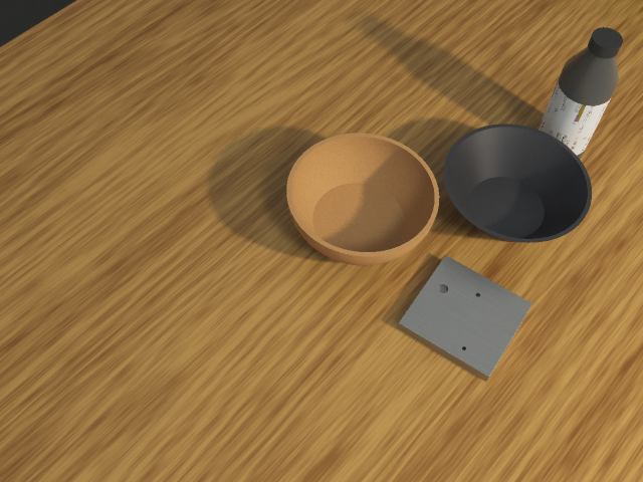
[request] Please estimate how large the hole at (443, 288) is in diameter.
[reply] roughly 0.4 in
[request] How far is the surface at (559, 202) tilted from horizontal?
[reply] roughly 56 deg
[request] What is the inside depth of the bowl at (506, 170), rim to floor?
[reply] roughly 1.8 in
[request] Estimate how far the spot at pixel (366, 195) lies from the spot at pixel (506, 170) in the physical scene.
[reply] roughly 6.3 in
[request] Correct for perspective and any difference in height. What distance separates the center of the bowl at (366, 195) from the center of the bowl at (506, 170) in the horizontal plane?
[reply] roughly 6.3 in
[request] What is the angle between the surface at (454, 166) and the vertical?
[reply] roughly 34 deg
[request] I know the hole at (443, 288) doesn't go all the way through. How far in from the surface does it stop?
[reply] roughly 0.2 in
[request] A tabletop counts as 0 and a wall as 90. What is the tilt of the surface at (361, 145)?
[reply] roughly 78 deg
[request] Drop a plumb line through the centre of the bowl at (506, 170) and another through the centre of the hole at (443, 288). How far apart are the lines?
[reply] roughly 5.2 in
